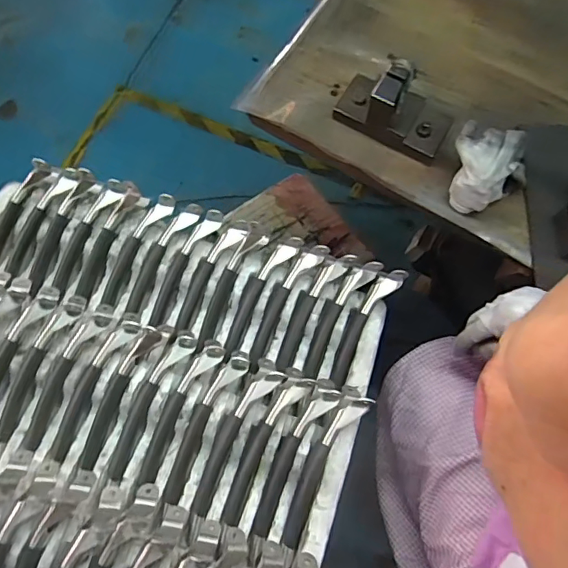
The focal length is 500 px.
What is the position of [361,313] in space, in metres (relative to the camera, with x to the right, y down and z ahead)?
(0.094, 0.036, 0.608)

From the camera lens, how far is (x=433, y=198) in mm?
581

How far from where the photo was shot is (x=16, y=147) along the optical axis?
1.593 meters

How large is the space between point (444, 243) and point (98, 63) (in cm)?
144.1

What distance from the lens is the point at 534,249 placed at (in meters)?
0.567

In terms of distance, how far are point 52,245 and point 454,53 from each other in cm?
58.7

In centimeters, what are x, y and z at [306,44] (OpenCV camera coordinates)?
(2.9, -31.3, 65.4)

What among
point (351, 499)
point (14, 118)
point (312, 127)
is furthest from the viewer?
point (14, 118)

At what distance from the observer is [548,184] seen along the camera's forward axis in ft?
1.894

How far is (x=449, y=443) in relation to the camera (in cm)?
56.5

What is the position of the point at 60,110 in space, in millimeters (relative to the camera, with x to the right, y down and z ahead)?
(-744, -576, 1660)

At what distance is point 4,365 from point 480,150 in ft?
1.955

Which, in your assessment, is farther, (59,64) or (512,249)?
(59,64)

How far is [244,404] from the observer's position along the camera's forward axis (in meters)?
0.535

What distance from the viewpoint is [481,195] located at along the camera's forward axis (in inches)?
20.99

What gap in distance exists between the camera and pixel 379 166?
0.599 metres

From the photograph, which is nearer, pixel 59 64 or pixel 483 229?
pixel 483 229

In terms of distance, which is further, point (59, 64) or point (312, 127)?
point (59, 64)

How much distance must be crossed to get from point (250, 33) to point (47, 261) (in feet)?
4.687

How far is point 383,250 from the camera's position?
1.353m

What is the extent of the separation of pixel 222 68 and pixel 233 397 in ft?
4.861

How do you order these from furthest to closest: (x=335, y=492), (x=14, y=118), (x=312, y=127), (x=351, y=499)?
(x=14, y=118) → (x=351, y=499) → (x=312, y=127) → (x=335, y=492)

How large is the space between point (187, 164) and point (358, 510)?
1.087 m
